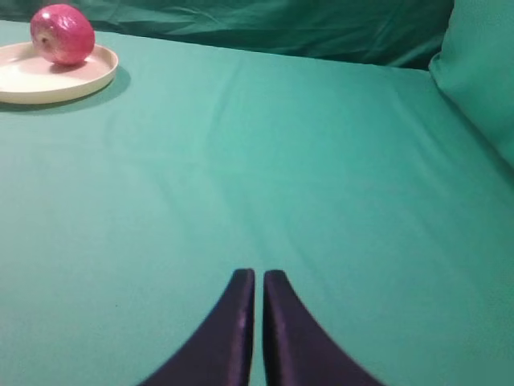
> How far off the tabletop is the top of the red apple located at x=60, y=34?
7.9 cm.
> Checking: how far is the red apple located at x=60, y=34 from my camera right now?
51.8 cm.
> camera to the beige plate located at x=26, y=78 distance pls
53.5 cm.
